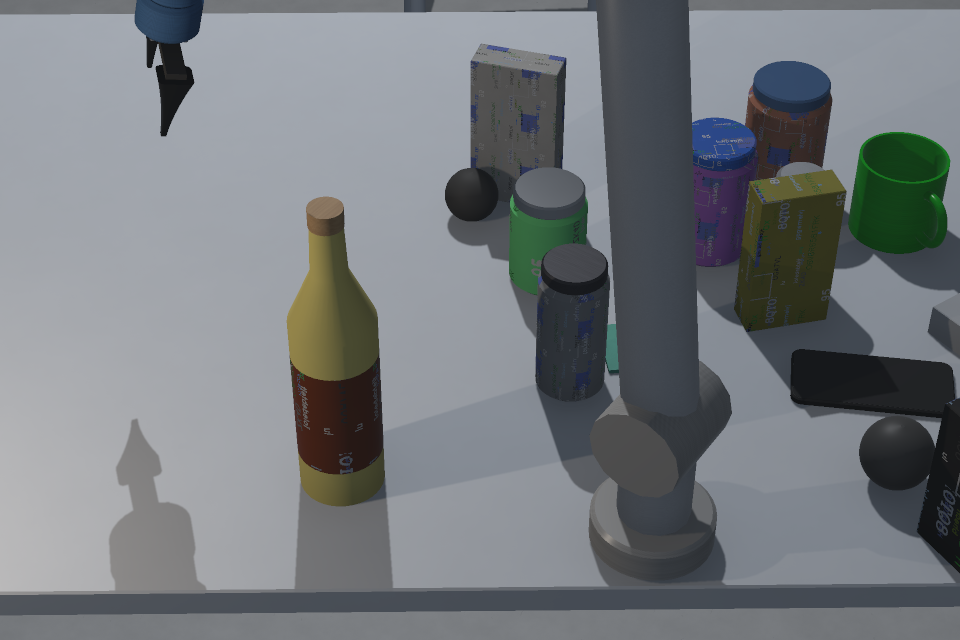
1. Measure how far the mug at (x=896, y=203) and the jar at (x=544, y=220) are from each other.
0.37 meters
2. Measure how far the bottle at (x=335, y=370) and the ball at (x=471, y=194) are from each other.
0.43 meters
3. Measure how far point (x=414, y=127) and point (x=745, y=266) are from each other.
0.48 meters
4. Measure how far point (x=256, y=526) and point (x=685, y=474) are from each other.
0.38 meters
5. Measure how far point (x=590, y=14) and point (x=921, y=61) are from each other.
0.40 meters
6. what depth is the ball at (x=471, y=194) at
1.90 meters
7. Estimate the distance between the camera and the mug at (x=896, y=203).
1.86 meters
